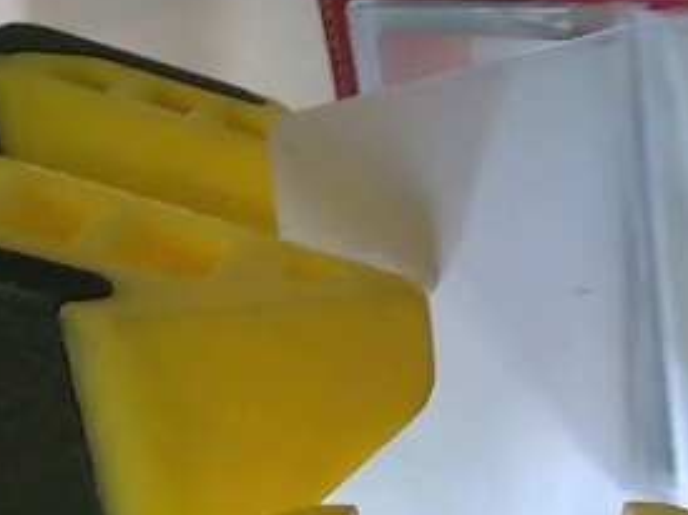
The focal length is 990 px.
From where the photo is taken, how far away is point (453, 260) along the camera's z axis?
0.13 m

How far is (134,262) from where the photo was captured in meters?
0.10

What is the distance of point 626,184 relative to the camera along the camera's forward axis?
0.15 meters

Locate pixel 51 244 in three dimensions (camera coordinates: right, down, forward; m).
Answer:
(-0.026, -0.001, 0.095)

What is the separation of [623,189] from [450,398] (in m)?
0.04

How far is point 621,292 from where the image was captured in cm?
15.0

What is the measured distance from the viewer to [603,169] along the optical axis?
5.64 inches

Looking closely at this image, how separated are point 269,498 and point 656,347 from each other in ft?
0.27

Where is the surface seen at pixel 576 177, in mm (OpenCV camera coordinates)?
(34, -12, 141)

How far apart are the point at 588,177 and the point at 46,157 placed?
0.07 meters

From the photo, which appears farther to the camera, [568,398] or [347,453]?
[568,398]

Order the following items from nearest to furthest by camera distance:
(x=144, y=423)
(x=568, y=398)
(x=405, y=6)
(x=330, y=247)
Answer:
(x=144, y=423)
(x=330, y=247)
(x=568, y=398)
(x=405, y=6)

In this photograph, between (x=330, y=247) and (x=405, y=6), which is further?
(x=405, y=6)

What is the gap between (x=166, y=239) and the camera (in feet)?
0.33

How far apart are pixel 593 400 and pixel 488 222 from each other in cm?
3.8

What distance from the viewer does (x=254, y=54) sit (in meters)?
0.25

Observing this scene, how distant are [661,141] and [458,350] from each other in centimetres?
4.3

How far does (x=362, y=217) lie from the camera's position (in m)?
0.13

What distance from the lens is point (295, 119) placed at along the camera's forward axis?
0.401ft

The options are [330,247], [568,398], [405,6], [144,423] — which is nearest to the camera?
[144,423]

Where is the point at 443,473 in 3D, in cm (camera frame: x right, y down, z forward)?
(1.4, 3.1, 14.3)

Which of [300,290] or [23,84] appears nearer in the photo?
[300,290]
